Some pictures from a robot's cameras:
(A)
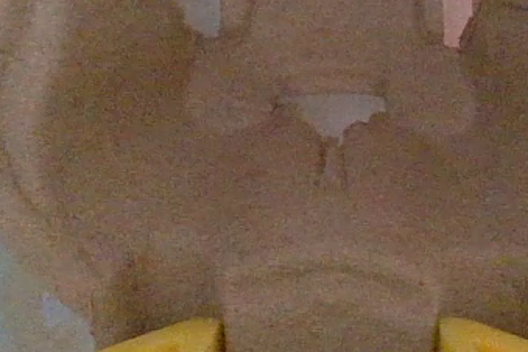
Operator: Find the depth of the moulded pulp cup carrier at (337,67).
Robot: 12.8 centimetres.
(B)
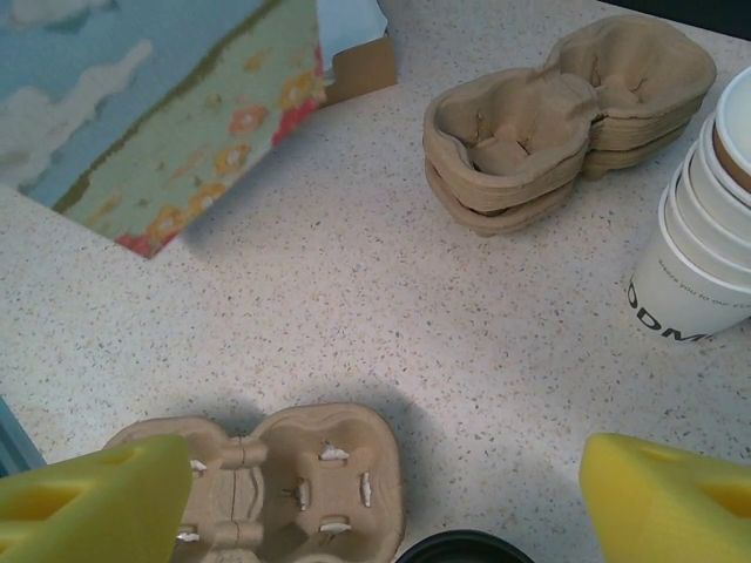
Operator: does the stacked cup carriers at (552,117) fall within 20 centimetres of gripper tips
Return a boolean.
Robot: False
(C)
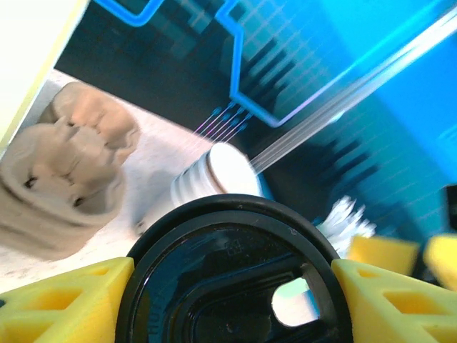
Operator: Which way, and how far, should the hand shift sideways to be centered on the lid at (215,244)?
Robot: 0.6 centimetres to the left.
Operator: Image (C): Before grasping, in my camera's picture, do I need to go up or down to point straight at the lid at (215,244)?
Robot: I'd say up.
